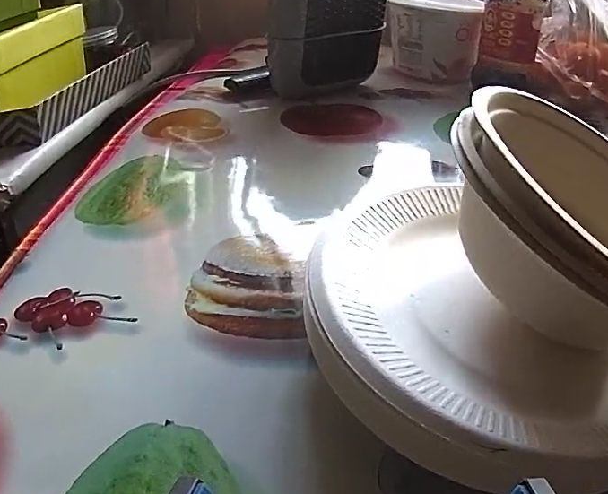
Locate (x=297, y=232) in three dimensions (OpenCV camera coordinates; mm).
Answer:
(-4, -8, 305)

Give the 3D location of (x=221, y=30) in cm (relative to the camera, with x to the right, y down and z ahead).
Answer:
(-12.6, -32.8, 77.9)

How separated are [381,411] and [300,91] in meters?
0.369

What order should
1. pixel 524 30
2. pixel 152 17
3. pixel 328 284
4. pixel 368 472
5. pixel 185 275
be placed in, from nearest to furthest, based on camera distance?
1. pixel 368 472
2. pixel 328 284
3. pixel 185 275
4. pixel 524 30
5. pixel 152 17

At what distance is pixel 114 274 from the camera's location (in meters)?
0.278

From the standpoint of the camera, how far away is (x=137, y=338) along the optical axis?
23.7 centimetres

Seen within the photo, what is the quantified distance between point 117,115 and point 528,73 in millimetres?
436

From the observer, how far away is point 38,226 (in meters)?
0.328

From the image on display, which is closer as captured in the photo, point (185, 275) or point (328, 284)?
point (328, 284)

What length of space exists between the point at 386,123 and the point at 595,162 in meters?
0.223

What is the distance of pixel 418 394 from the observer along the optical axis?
164 millimetres

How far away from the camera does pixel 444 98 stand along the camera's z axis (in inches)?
20.19

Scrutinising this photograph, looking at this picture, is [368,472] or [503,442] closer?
[503,442]

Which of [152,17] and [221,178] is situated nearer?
[221,178]

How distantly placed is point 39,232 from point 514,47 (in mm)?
443

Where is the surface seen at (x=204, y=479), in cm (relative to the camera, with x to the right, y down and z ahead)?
(-3.6, 7.9, 17.7)

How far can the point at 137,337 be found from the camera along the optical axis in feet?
0.781

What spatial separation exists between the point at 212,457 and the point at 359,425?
5.5 cm

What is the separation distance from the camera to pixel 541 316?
0.188m

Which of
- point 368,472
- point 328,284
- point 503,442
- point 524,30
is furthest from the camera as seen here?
point 524,30

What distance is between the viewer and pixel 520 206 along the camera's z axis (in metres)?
0.164

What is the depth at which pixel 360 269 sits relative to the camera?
224 millimetres

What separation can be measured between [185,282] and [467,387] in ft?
0.490
